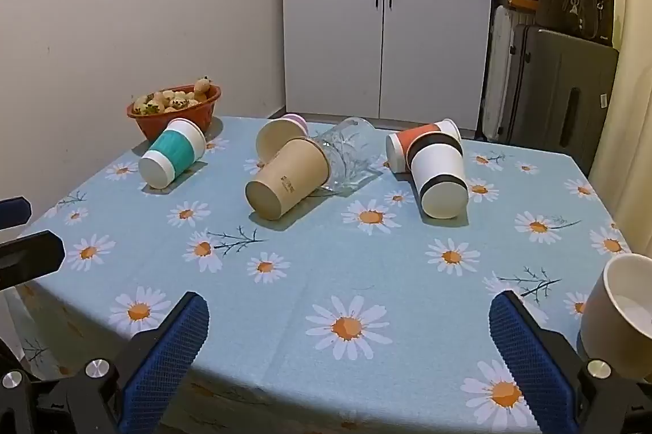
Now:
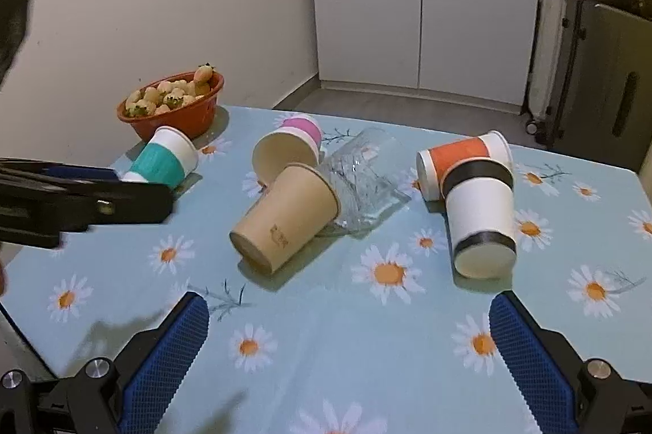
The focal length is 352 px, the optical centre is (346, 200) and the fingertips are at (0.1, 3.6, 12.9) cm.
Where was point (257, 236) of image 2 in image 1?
[271, 183]
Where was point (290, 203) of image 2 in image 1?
[295, 163]
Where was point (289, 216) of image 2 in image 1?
[294, 171]
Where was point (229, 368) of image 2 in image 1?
[250, 282]
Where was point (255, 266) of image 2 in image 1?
[264, 215]
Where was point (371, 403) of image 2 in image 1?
[370, 297]
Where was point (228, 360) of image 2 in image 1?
[248, 277]
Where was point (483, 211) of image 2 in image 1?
[439, 167]
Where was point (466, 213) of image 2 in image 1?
[426, 169]
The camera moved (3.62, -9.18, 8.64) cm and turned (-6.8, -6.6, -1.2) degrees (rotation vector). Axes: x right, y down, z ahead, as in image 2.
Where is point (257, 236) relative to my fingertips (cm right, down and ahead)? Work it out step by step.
In image 1: (271, 183)
Lens distortion: small
With the camera's turn undone = (271, 183) rotated by (6.8, 6.6, 1.2) degrees = (313, 140)
Parallax in y = 140 − 236 = -96 px
Pixels from centre = 140 − 200 = -60 px
Depth = (focal length × move down − pixels from centre × move ahead) / parallax = (352 × (-9.18) − (-60) × 8.64) / (-96) = (-3231.36 − (-518.4)) / (-96) = -2712.96 / (-96) = 28.3 cm
Right of the camera ≈ -7.3 cm
Down from the camera ≈ 3.0 cm
From the fingertips = (right, down, depth) − fingertips = (-7.3, 3.0, 28.3) − (0.1, 3.6, 12.9) = (-7.4, -0.6, 15.4) cm
Would closing now pinch that exact spot? no
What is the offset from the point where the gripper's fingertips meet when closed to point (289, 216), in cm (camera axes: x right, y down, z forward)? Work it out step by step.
In image 1: (294, 171)
Lens distortion: small
With the camera's turn undone = (294, 171) rotated by (6.8, 6.6, 1.2) degrees = (335, 128)
Parallax in y = 128 − 216 = -88 px
Pixels from centre = 128 − 200 = -72 px
Depth = (focal length × move down − pixels from centre × move ahead) / parallax = (352 × (-9.18) − (-72) × 8.64) / (-88) = (-3231.36 − (-622.08)) / (-88) = -2609.28 / (-88) = 29.7 cm
Right of the camera = (x − centre x) × depth / focal length = (289 − 346) × 29.7 / 352 = -4.8 cm
Down from the camera = (y − centre y) × depth / focal length = (216 − 200) × 29.7 / 352 = 1.3 cm
From the fingertips = (right, down, depth) − fingertips = (-4.8, 1.3, 29.7) − (0.1, 3.6, 12.9) = (-4.9, -2.3, 16.8) cm
Would closing now pinch that exact spot? no
